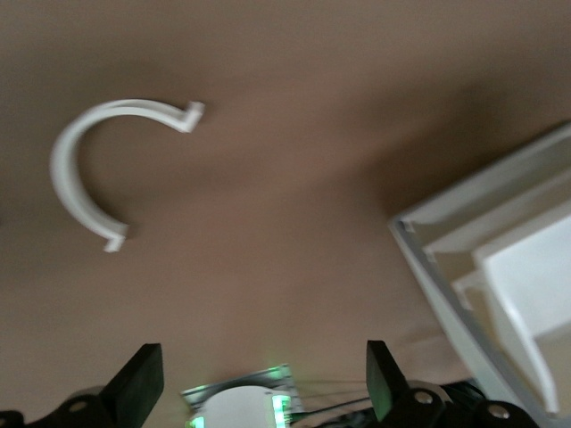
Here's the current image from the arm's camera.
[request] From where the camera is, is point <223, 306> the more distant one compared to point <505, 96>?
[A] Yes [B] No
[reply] A
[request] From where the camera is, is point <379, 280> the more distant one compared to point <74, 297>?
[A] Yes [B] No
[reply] A
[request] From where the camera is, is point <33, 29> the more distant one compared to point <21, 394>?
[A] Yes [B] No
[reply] B
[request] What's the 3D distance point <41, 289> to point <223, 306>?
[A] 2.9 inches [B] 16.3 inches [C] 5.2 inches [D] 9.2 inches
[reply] D
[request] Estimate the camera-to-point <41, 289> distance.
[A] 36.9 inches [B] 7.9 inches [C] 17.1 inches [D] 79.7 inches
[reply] C
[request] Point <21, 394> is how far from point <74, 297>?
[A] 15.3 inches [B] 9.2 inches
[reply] B
